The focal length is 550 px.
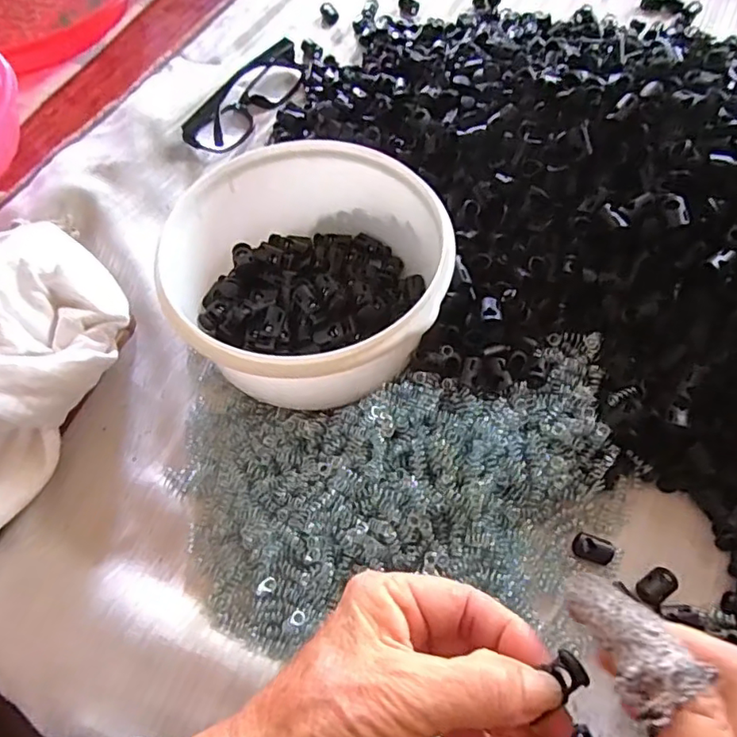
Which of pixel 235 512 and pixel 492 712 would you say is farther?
pixel 235 512

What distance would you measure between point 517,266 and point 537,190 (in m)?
0.045

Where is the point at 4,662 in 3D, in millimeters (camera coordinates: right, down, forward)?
(-188, 152, 278)

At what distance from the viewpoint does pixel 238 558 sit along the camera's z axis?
0.295 m

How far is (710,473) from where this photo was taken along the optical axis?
31.5cm

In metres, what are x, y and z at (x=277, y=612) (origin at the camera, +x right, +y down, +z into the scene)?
(-0.047, 0.127, 0.282)

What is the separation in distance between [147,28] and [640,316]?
524mm

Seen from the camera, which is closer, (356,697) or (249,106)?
(356,697)

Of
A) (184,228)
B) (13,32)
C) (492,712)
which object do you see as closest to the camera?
(492,712)

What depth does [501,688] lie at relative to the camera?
0.573ft

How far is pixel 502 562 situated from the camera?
0.299 m

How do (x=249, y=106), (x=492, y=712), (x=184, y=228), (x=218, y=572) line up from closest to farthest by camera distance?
1. (x=492, y=712)
2. (x=218, y=572)
3. (x=184, y=228)
4. (x=249, y=106)

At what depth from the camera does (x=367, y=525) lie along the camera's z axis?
0.293 metres

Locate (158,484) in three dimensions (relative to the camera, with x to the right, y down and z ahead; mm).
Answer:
(-124, 68, 321)

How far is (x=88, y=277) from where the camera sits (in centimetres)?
35.0

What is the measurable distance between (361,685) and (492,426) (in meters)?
0.160

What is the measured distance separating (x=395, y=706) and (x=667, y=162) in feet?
1.055

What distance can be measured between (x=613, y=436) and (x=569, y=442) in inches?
0.98

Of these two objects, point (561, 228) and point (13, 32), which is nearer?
point (561, 228)

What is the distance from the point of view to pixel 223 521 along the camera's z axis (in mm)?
302

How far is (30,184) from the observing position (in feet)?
1.410

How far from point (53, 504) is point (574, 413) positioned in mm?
304

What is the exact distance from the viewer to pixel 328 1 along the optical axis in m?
0.553
